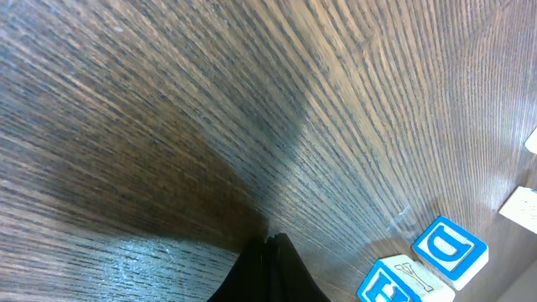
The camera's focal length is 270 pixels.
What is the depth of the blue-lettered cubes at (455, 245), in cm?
16.5
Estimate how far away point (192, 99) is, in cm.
6.2
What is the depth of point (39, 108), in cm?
4.9
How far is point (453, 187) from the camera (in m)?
0.167
